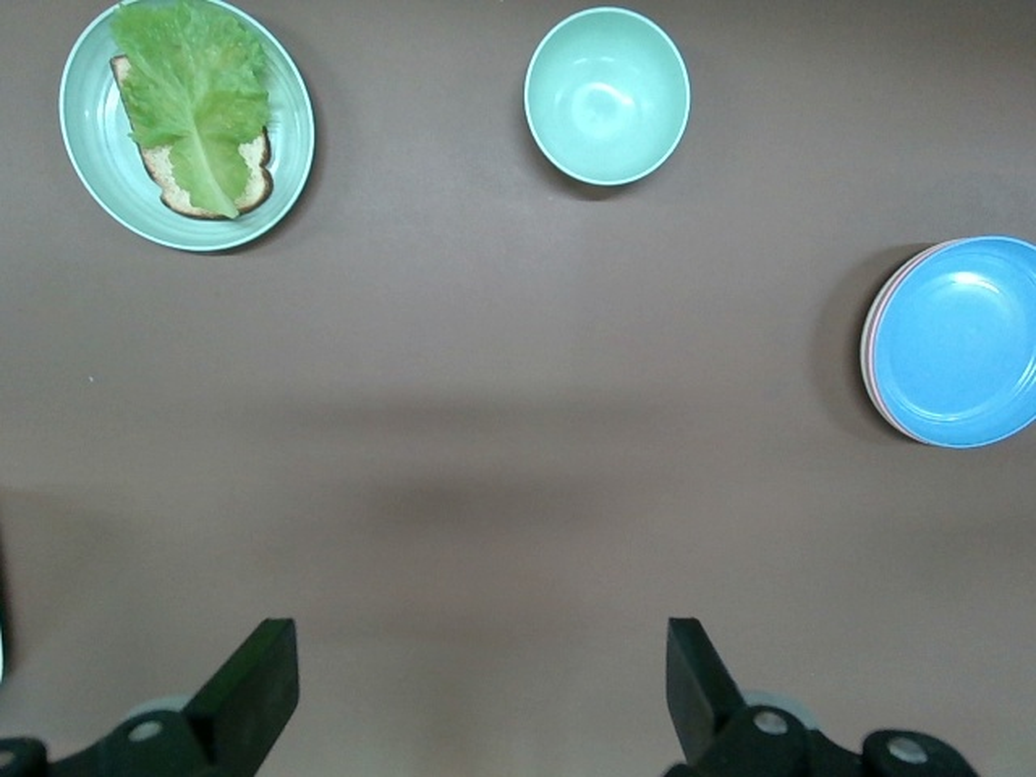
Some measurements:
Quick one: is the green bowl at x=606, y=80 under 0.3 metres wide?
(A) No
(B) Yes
B

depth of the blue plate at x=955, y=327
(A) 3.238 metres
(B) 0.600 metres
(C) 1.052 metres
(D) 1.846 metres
B

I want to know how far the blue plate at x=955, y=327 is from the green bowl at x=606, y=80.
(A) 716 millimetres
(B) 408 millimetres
B

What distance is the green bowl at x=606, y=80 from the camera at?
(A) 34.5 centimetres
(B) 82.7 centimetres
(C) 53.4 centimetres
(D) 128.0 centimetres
C

